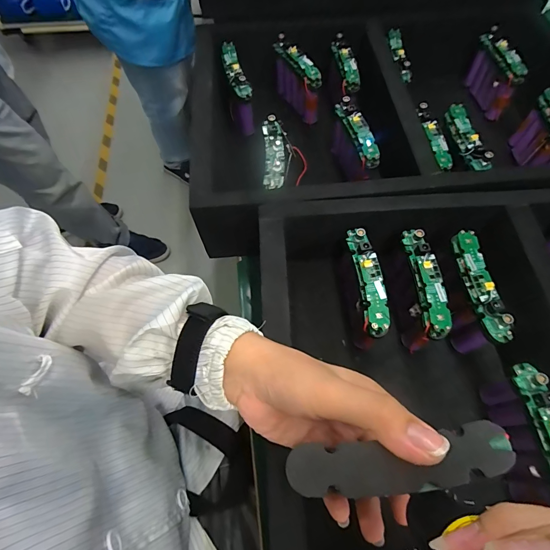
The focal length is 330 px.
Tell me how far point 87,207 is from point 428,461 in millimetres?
1142

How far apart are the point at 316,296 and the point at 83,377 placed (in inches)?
10.53

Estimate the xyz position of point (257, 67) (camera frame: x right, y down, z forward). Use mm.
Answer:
(-30, -364, 586)

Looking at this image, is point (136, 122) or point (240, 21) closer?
point (240, 21)

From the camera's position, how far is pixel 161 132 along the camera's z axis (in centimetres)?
124.2

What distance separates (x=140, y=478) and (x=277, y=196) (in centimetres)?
31.6

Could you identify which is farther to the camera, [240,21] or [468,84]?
[468,84]

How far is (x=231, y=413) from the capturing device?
47.9 centimetres

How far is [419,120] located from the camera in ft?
1.424

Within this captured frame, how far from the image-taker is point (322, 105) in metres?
0.596

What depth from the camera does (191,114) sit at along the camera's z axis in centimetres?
115.2

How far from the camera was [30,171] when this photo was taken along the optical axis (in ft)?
2.972

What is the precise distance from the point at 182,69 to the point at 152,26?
5.08 inches

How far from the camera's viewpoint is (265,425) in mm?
234

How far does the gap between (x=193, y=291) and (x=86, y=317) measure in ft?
0.290

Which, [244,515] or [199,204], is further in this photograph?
[244,515]

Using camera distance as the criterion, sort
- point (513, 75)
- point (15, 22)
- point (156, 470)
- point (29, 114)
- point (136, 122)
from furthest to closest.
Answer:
point (15, 22)
point (136, 122)
point (29, 114)
point (513, 75)
point (156, 470)

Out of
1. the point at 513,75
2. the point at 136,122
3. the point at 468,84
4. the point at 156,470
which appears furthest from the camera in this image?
the point at 136,122

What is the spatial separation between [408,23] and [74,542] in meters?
0.742

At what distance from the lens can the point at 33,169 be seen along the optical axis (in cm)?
90.1

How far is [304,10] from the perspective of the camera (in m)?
0.513

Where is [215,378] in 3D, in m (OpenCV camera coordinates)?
(-0.041, 0.072, 0.233)

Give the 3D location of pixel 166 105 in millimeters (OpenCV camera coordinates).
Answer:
(-368, -576, 1136)
